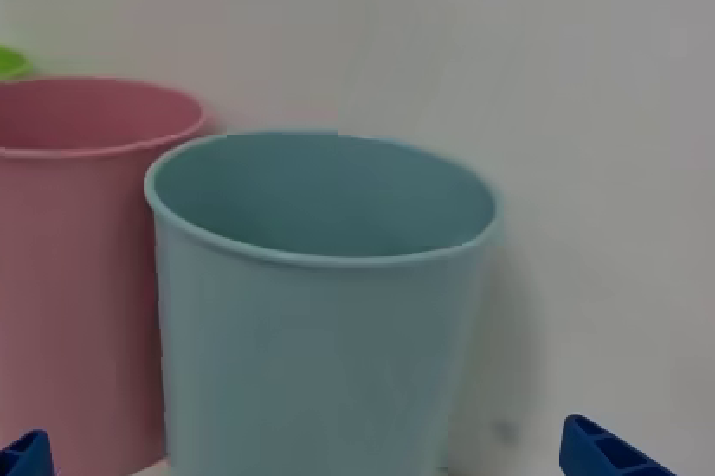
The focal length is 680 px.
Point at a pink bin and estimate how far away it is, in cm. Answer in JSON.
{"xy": [49, 239], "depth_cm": 34.1}
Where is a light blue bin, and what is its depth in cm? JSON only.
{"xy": [314, 336], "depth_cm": 26.0}
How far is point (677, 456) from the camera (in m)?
0.367
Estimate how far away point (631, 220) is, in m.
0.338
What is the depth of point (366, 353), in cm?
26.6
